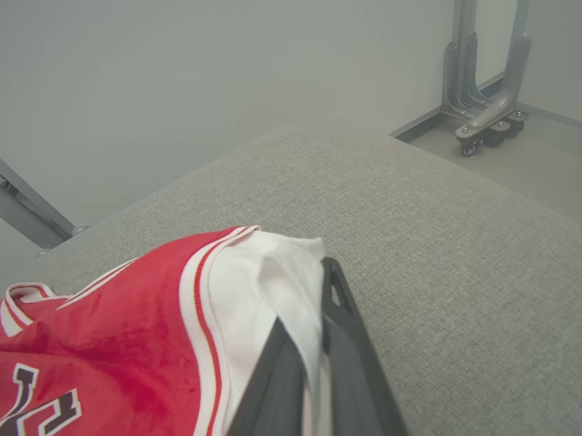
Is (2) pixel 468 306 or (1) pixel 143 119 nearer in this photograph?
(2) pixel 468 306

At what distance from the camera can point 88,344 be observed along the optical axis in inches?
6.63

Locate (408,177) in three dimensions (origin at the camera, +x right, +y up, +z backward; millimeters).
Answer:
(98, 34, -244)

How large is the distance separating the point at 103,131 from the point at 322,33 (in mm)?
431

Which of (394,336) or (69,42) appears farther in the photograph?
(69,42)

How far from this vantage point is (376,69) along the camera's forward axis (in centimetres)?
66.0

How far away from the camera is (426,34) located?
0.660m

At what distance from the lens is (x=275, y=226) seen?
242mm

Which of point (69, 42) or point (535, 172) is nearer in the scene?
point (69, 42)

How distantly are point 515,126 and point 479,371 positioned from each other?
812 mm

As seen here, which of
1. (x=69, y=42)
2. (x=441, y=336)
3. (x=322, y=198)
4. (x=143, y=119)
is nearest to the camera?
(x=441, y=336)

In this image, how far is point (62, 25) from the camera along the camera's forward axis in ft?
1.375

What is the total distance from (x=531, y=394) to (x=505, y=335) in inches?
1.04

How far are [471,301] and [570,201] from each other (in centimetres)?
63.1

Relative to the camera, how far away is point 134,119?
1.717ft

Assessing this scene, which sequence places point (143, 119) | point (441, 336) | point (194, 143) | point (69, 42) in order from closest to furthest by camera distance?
point (441, 336) < point (69, 42) < point (143, 119) < point (194, 143)

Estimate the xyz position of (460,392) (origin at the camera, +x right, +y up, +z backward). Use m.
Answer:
(0.075, -0.078, -0.127)

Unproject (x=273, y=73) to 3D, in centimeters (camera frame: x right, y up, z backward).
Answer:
(-3.5, 27.7, -57.4)

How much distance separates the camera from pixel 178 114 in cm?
54.7

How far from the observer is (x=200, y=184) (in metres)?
0.330

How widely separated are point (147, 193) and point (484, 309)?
60.2cm

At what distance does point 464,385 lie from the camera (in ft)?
0.422

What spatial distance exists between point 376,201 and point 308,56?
46.5 cm
